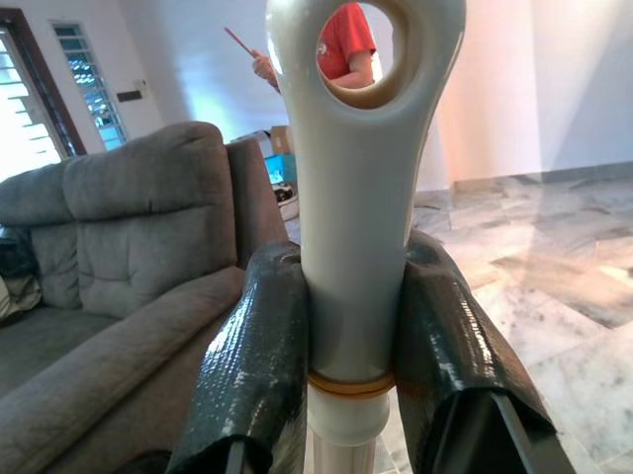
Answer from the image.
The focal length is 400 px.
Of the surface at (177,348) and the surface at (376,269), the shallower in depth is the surface at (376,269).
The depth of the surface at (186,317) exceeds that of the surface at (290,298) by 32 in.
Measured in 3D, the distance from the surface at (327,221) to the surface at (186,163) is 38 in.
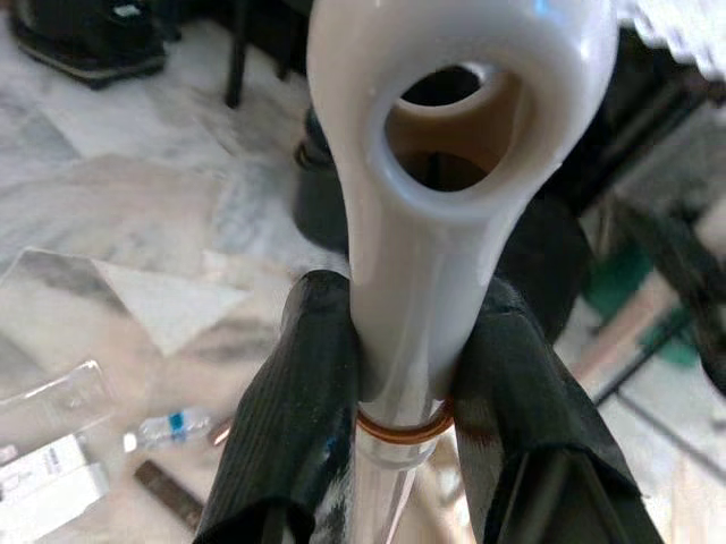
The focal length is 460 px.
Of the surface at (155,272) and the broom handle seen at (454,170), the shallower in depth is the broom handle seen at (454,170).
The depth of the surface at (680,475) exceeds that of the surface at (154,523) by 14 in.
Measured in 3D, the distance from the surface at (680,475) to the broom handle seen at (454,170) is 50 in.
